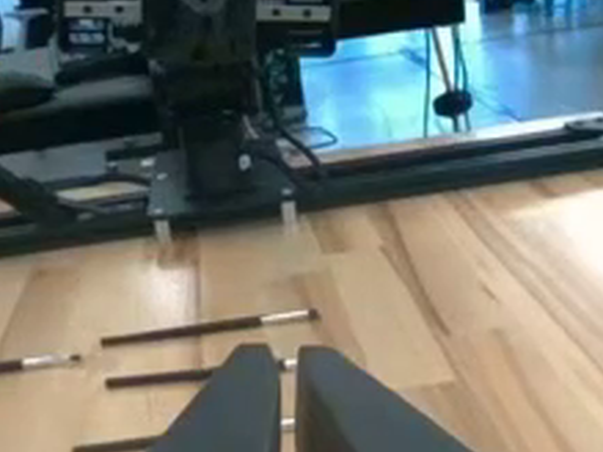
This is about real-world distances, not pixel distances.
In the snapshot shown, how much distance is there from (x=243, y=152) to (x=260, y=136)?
28mm

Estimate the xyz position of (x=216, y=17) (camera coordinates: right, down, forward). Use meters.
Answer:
(-0.053, -0.126, 0.541)

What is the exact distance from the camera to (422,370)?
0.498 m

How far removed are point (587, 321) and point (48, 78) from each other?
2.567 ft

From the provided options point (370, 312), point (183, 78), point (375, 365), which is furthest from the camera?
point (183, 78)

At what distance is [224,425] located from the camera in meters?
0.081

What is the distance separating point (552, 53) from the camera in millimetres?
4488

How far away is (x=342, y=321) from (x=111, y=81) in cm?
67.6

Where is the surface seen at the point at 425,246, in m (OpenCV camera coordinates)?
(0.088, 0.015, 0.667)

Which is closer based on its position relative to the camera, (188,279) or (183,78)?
(188,279)

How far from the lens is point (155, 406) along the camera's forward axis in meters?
0.489

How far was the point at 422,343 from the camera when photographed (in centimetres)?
52.9

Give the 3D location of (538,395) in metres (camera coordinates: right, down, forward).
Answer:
(0.117, 0.085, 0.464)

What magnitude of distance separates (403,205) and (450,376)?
0.287 m

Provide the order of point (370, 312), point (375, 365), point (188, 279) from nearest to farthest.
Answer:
1. point (375, 365)
2. point (370, 312)
3. point (188, 279)

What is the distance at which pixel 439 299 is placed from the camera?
1.901 ft

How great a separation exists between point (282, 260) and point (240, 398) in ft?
1.905

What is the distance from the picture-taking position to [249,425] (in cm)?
8.1

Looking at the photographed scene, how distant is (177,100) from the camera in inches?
28.68

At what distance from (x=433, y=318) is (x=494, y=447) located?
0.138 meters

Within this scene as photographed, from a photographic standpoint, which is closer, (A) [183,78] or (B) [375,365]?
(B) [375,365]

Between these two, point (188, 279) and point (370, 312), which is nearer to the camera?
point (370, 312)

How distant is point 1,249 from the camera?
2.439ft
